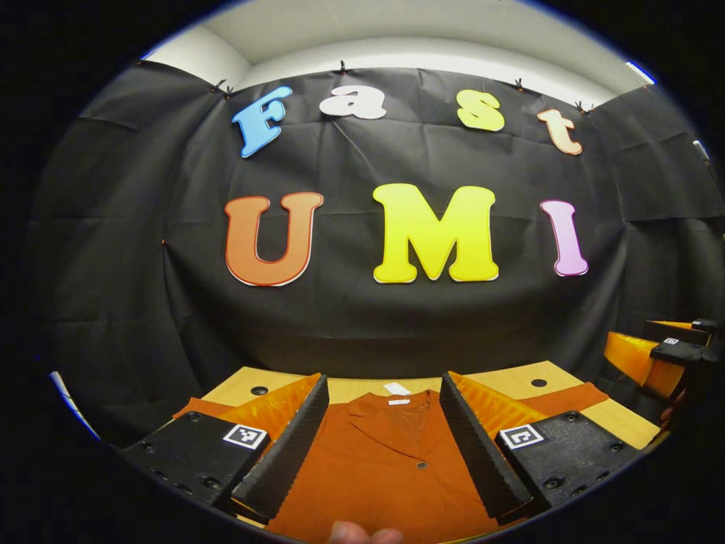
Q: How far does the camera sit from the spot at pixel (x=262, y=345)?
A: Seen from the camera, the spot at pixel (x=262, y=345) lies at a depth of 58.6 centimetres.
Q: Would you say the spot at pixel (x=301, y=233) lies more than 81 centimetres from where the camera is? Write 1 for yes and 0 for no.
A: 0
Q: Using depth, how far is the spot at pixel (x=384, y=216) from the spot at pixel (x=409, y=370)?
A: The segment joining the spot at pixel (x=384, y=216) and the spot at pixel (x=409, y=370) has a length of 42.8 centimetres.
